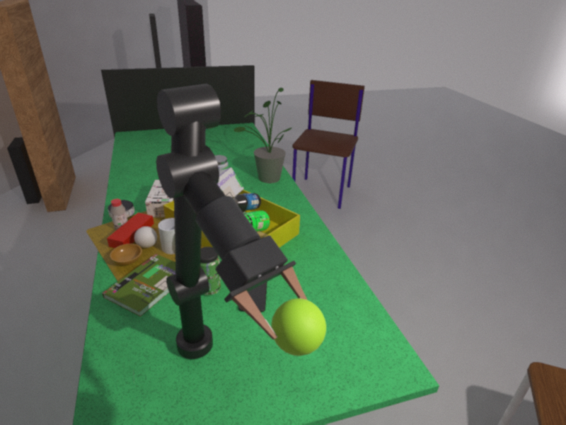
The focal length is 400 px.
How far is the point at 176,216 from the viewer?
0.686 metres

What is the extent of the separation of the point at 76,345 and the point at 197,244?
155.5 cm

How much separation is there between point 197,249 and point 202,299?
1.197ft

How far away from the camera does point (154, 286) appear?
3.535 feet

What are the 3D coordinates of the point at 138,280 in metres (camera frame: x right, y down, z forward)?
(-0.399, 0.188, 1.095)

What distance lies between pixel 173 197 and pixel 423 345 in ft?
5.879

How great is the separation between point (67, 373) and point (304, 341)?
5.701 ft

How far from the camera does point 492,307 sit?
87.38 inches

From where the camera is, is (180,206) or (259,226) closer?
(180,206)

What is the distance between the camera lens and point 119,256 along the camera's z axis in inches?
47.25

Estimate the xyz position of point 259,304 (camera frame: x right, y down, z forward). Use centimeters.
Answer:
(-6.2, 24.3, 104.6)

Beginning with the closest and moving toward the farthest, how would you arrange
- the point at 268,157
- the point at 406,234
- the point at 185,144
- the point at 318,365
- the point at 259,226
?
the point at 185,144 → the point at 318,365 → the point at 259,226 → the point at 268,157 → the point at 406,234

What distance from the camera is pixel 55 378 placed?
5.755 ft

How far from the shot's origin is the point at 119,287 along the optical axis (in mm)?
1071

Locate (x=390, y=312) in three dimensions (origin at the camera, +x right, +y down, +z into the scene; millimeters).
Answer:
(587, 544, 2158)

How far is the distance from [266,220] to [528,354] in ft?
5.138

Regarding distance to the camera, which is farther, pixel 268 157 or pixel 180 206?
pixel 268 157

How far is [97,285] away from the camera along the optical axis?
3.618 ft

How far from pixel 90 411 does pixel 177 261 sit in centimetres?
35.6

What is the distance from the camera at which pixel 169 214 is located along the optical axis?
1330 millimetres

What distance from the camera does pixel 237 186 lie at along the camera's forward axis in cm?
135.8

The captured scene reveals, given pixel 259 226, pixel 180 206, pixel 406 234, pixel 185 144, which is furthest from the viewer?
pixel 406 234

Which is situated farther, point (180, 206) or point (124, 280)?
point (124, 280)
